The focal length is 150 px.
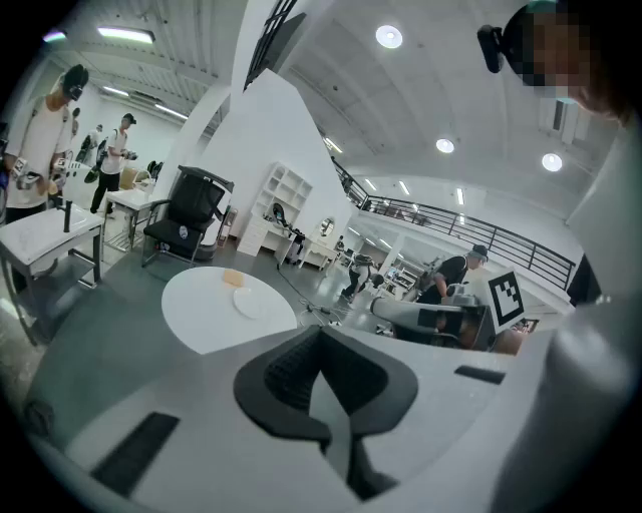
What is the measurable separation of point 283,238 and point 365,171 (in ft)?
21.49

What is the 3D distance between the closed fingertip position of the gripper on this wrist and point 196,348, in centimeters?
39.7

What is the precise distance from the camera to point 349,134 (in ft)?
19.48

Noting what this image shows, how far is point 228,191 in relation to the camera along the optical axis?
5.222ft

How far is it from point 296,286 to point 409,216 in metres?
4.72

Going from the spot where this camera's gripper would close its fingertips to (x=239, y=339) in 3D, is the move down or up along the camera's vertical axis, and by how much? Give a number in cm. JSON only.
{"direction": "down", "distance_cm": 19.8}

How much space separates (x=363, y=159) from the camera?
7028 mm

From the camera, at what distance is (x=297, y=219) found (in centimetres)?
349.1

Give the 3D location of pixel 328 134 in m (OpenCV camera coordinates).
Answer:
(0.445, -6.026, 6.500)

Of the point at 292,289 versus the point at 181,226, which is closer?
the point at 181,226

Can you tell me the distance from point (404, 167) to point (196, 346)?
7.92 metres

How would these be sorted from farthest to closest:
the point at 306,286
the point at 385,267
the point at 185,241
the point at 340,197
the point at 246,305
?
the point at 385,267 > the point at 340,197 > the point at 306,286 > the point at 185,241 > the point at 246,305

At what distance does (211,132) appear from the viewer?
3.29 metres

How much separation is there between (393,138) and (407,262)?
505.2 centimetres

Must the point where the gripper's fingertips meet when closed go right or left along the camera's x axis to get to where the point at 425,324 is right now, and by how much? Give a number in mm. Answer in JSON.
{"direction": "right", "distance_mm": 105}

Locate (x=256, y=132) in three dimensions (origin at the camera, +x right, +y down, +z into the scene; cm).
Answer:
(-123.2, -235.4, 235.1)

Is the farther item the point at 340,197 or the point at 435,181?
the point at 435,181

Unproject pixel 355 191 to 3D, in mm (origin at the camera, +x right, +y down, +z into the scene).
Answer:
(1572, -2707, 6269)

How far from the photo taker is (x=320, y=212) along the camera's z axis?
381.9cm

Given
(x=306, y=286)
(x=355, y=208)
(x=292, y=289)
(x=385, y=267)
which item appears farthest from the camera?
(x=355, y=208)

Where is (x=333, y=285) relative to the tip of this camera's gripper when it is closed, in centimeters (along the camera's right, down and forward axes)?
(33.5, 73.7, 358.8)

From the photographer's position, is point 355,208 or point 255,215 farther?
point 355,208

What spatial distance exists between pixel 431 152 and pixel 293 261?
6.48 meters

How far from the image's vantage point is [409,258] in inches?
209.56

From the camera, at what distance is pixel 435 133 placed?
3623mm

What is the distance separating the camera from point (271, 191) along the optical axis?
2.84 m

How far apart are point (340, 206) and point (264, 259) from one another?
249.9cm
